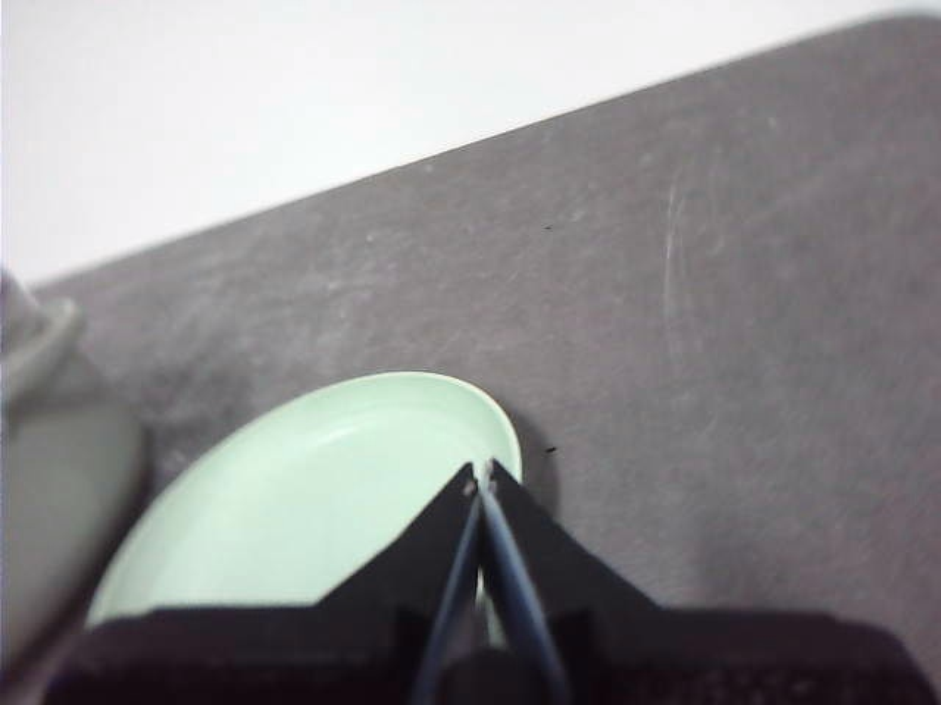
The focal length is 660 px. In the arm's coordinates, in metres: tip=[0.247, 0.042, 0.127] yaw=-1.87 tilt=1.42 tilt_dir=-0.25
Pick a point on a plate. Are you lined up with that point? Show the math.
Plate: pixel (309, 491)
Where the gripper would land, going straight down: below the image
Gap right in the image ≈ -0.131 m
Gap up in the image ≈ 0.157 m
Image right, in the arm's axes = (cos(yaw), sin(yaw)) = (cos(-1.87), sin(-1.87)) = (-0.295, -0.956)
Image up, in the arm's axes = (-sin(yaw), cos(yaw)) = (0.956, -0.295)
Move = gap right × image right + gap up × image up = -0.131 × (-0.295, -0.956) + 0.157 × (0.956, -0.295) = (0.189, 0.079) m
New position = tip + move = (0.247, 0.042) + (0.189, 0.079) = (0.436, 0.121) m
Length of the move = √(0.189² + 0.079²) = 0.205 m
Lined up (within 0.02 m)? 0.205 ≥ 0.02, so no
